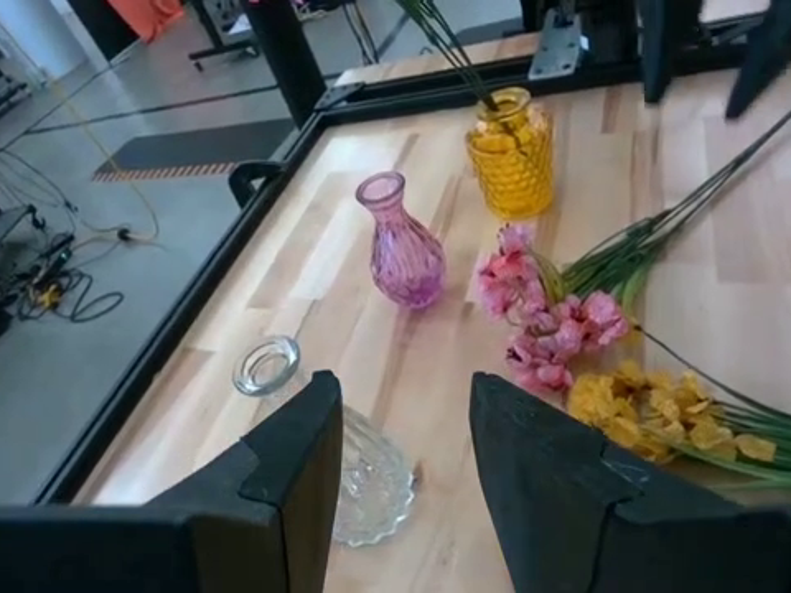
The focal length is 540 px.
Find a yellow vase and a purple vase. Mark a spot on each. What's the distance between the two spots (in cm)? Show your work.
Yellow vase: at (516, 149), depth ≈ 43.9 cm
Purple vase: at (402, 247), depth ≈ 40.9 cm
Difference in the image plane ≈ 12.8 cm
Depth difference = 43.9 - 40.9 = 3.0 cm
Distance = sqrt(difference in the image plane^2 + depth difference^2) = sqrt(12.8^2 + 3.0^2) = 13.1 cm
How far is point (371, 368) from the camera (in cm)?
41.8
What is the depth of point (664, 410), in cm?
29.1
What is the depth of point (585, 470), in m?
0.07
